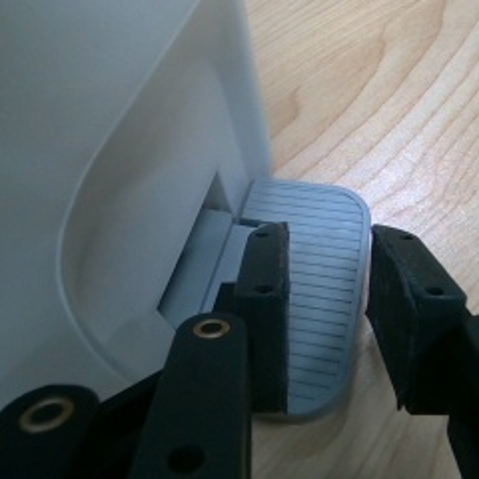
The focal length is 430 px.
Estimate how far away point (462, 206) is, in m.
0.134
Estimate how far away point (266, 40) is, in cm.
20.3
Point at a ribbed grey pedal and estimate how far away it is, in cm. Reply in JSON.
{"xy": [324, 212], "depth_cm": 11.9}
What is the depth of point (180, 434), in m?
0.048
